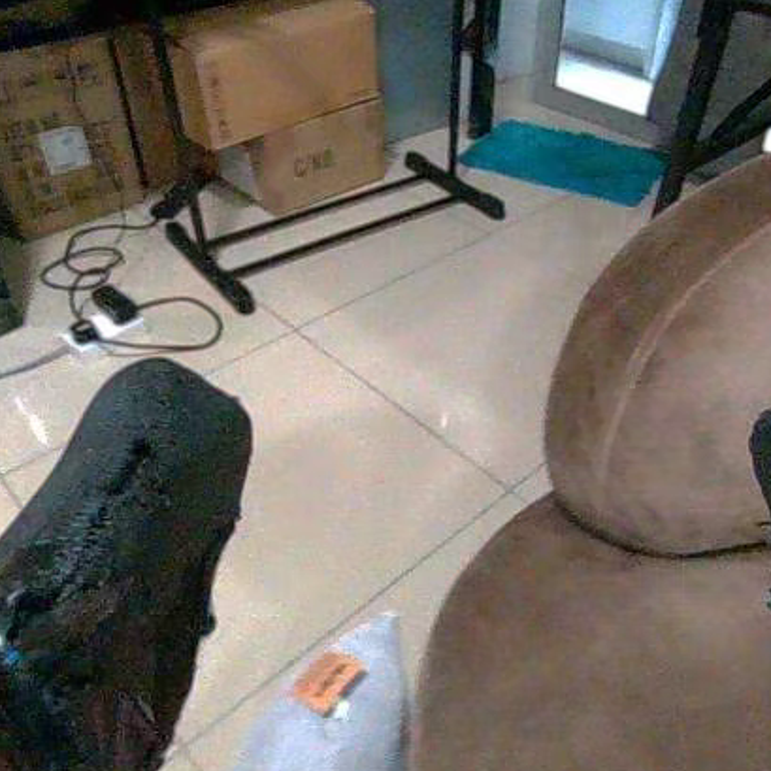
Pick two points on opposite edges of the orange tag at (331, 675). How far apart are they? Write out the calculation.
Real span ≈ 4.4 cm
Opposite edges: (306, 706), (348, 656)
Apparent span = √((348 - 306)² + (706 - 656)²) = 65 px
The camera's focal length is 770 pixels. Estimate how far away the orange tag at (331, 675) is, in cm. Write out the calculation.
Depth = focal length · real span / apparent span = 770 · 4.4 / 65 = 52.1 cm
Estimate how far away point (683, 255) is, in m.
0.530
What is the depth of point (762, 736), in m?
0.484
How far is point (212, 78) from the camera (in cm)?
145.1
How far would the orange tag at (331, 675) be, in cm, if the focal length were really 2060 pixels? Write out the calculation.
Depth = focal length · real span / apparent span = 2060 · 4.4 / 65 = 139.4 cm
